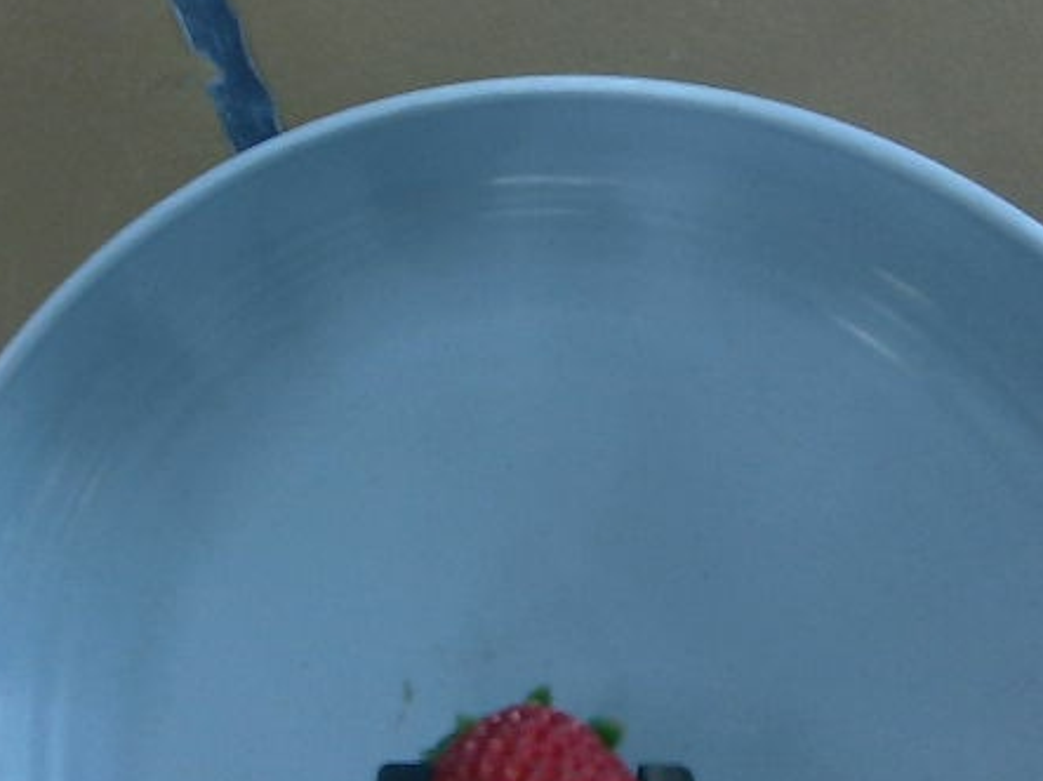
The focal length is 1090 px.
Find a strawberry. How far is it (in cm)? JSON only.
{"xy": [530, 756], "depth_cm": 13.5}
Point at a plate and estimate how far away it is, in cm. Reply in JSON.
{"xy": [667, 403], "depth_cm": 16.2}
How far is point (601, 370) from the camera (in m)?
0.164
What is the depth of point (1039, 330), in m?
0.141
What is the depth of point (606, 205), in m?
0.160
